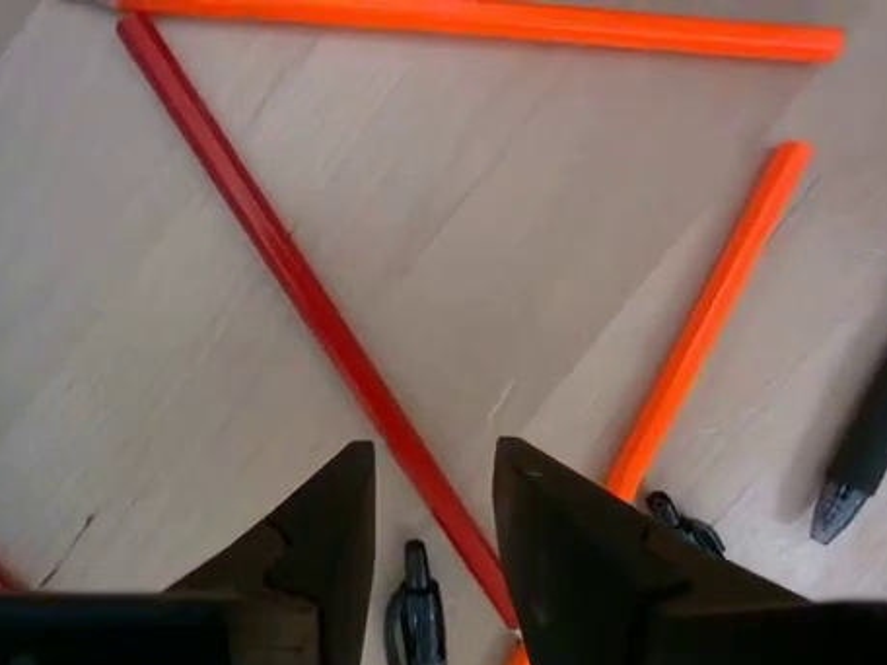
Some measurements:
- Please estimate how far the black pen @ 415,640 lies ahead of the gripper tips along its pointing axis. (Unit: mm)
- 22 millimeters
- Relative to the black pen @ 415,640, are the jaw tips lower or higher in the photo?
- higher
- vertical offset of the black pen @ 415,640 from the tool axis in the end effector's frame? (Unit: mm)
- down by 60 millimeters
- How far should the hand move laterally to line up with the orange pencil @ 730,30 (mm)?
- right by 72 millimeters
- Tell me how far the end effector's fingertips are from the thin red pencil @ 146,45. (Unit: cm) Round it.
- 10 centimeters
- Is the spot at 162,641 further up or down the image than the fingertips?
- down
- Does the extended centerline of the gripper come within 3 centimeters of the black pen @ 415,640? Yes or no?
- no
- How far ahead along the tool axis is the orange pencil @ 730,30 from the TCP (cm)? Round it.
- 6 centimeters
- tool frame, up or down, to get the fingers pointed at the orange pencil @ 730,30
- up
